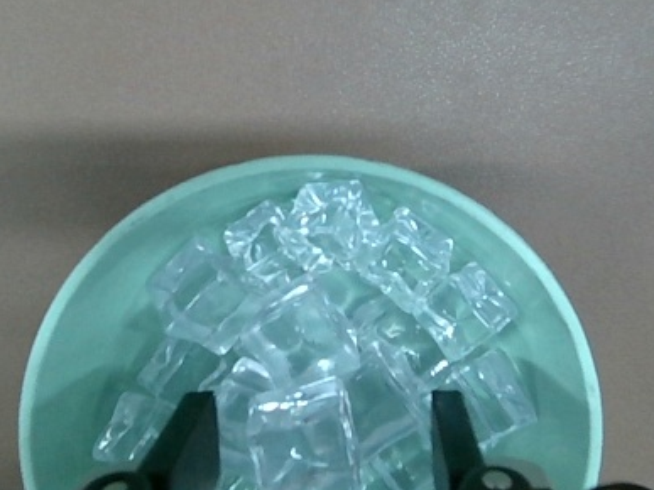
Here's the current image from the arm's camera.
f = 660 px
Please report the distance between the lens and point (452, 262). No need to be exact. 7 inches
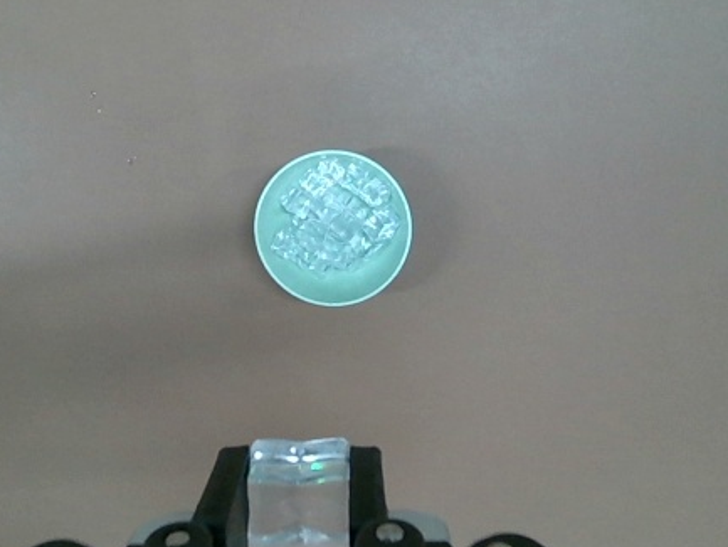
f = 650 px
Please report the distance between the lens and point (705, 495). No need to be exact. 26 inches
